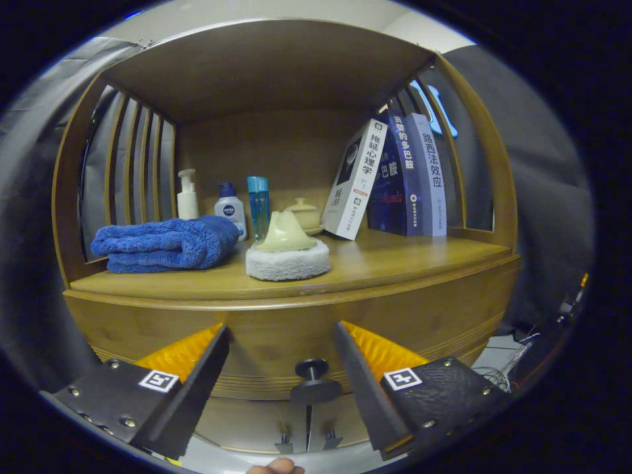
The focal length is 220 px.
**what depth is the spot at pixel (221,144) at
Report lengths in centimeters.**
44.7 centimeters

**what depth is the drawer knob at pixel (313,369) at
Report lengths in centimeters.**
13.8 centimeters

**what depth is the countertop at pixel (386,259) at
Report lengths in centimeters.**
21.2 centimeters

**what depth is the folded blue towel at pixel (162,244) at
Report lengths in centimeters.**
17.9 centimeters

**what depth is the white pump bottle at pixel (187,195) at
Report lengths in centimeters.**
38.4 centimeters

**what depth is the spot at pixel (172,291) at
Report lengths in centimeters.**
13.8 centimeters

